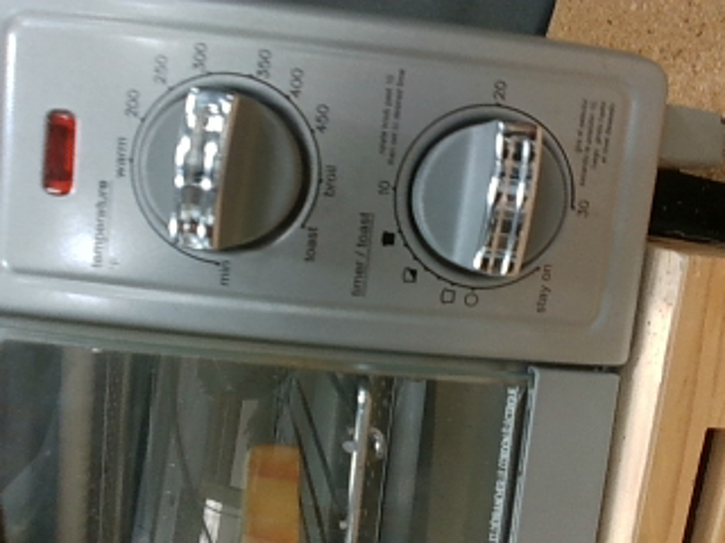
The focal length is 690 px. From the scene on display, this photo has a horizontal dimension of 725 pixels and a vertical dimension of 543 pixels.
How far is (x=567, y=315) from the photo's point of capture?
17.1 cm

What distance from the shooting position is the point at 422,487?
0.597ft

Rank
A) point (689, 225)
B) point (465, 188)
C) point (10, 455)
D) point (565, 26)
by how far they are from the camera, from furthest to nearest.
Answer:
point (565, 26)
point (689, 225)
point (10, 455)
point (465, 188)

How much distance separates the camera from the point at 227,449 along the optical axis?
18.4 centimetres

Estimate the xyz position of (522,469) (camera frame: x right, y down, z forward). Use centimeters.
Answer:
(3.8, 5.1, 17.8)

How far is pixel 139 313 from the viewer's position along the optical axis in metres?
0.164

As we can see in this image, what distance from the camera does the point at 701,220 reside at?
0.256 m

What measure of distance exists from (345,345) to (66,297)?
6.7 cm

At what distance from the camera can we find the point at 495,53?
0.161m

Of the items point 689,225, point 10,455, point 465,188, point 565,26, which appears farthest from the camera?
point 565,26

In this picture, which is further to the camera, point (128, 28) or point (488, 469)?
point (488, 469)

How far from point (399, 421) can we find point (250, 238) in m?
0.062

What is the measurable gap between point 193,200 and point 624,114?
4.04 inches

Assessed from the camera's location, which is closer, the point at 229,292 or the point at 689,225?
the point at 229,292

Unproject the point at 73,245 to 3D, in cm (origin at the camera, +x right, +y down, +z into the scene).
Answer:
(-7.0, -0.6, 16.3)

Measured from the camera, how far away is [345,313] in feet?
0.544

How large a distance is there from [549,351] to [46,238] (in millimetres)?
124

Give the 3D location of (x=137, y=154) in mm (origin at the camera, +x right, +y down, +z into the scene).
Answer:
(-54, -26, 159)

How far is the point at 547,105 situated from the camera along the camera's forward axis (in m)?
0.164

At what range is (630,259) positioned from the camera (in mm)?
173

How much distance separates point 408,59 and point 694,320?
93 millimetres

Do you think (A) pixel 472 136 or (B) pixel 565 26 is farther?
(B) pixel 565 26
